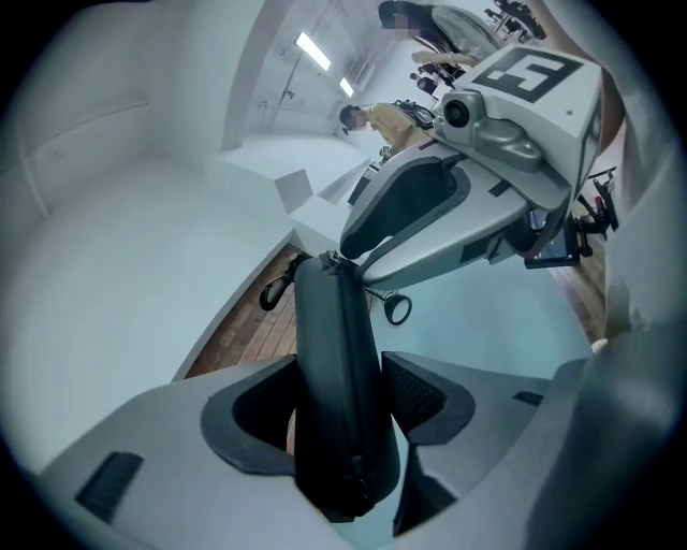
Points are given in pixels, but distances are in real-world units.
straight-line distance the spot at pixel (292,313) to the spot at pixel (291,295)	101 millimeters
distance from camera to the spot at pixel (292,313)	840 millimeters
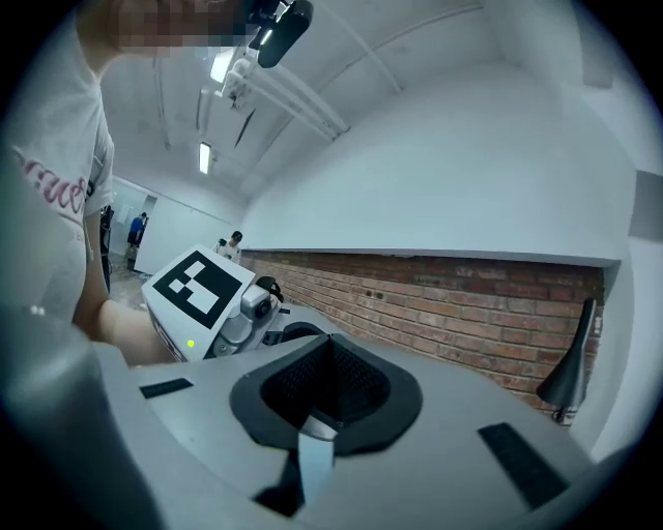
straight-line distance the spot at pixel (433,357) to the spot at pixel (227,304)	787 millimeters
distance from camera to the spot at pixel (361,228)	974 millimeters
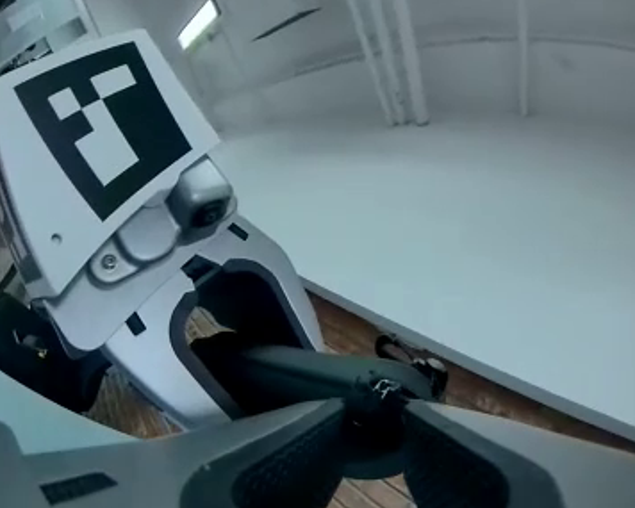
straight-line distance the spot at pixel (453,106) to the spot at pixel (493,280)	1913 millimeters
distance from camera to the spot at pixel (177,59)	4049 millimeters
